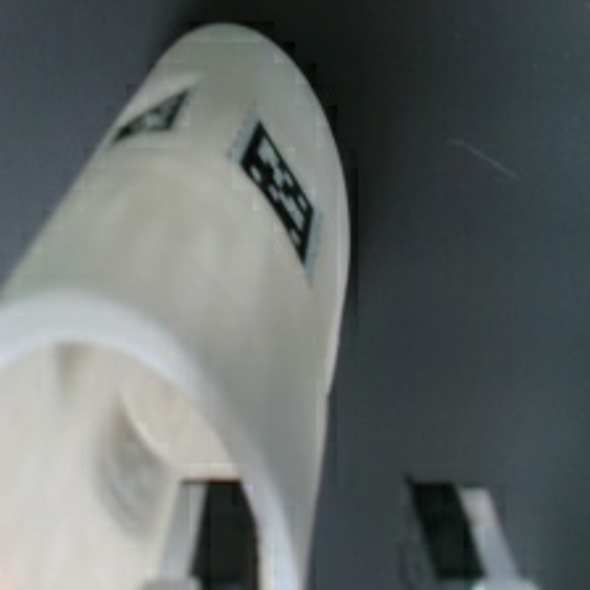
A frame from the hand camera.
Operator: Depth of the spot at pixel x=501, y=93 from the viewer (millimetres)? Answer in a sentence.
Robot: The estimated depth of the spot at pixel x=501, y=93 from the camera is 144 millimeters.
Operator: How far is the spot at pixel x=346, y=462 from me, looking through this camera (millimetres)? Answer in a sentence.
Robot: The distance from the camera to the spot at pixel x=346, y=462 is 180 millimeters.
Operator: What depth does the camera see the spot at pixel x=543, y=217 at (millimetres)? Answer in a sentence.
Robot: The depth at the spot at pixel x=543, y=217 is 152 millimeters.
